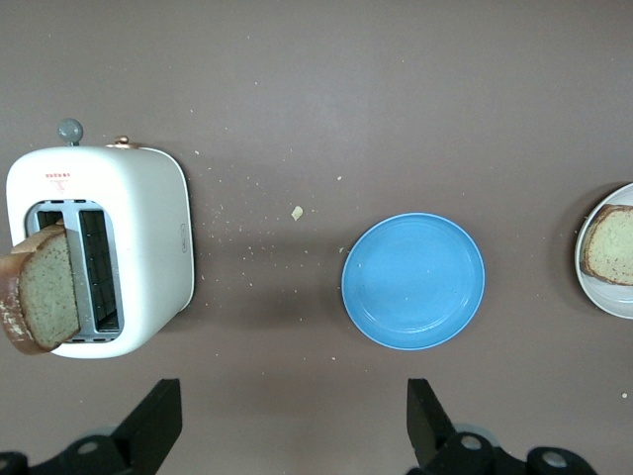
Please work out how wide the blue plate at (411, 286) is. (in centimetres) Something like 19.7 centimetres.
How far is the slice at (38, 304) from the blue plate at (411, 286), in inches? Roughly 17.3 inches in a straight line.
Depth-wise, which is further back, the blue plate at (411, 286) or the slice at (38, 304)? The blue plate is further away.
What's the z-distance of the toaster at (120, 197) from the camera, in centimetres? Estimated at 37.4 centimetres.
